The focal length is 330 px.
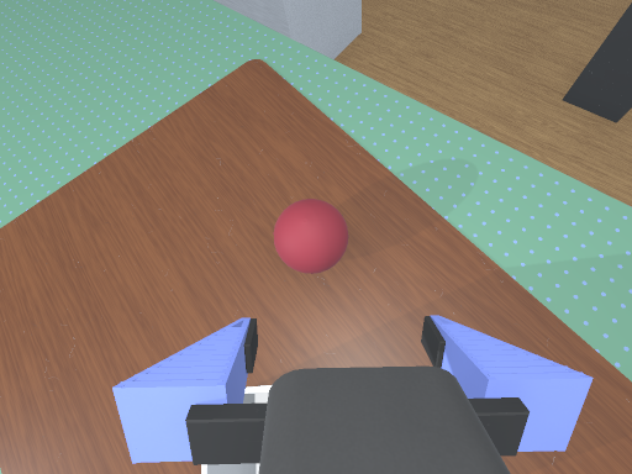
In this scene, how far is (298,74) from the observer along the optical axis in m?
0.362

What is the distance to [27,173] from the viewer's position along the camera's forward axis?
0.359 metres

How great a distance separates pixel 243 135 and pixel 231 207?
8.3cm

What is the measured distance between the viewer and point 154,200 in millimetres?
322

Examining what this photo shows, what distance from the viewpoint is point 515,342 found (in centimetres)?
23.4

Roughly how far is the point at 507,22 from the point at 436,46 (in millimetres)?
305

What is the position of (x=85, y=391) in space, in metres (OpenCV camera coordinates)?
(-0.179, 0.121, 0.261)

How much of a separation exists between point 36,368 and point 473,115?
4.423 feet

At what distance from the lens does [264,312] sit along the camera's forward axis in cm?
26.6

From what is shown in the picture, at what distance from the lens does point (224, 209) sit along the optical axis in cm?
30.8

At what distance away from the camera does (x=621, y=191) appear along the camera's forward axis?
1.032m

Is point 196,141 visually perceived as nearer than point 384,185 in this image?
No

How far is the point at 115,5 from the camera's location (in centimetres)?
45.7

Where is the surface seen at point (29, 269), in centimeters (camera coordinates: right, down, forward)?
(-26.7, 3.0, 31.1)

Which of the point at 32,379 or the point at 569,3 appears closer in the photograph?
the point at 32,379

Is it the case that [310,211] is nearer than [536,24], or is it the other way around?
[310,211]

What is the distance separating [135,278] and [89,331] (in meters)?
0.054
